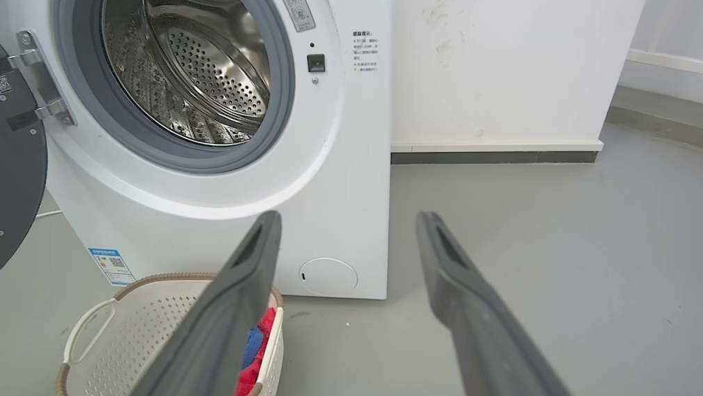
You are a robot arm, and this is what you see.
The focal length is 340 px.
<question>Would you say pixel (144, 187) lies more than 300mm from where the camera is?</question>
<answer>Yes</answer>
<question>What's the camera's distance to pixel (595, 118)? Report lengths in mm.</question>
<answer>Approximately 1039mm</answer>
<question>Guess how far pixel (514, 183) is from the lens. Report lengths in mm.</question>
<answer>Approximately 1047mm</answer>
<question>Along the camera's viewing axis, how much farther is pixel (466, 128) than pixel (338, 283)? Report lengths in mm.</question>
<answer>Approximately 416mm</answer>
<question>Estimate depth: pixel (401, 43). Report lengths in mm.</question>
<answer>Approximately 951mm</answer>
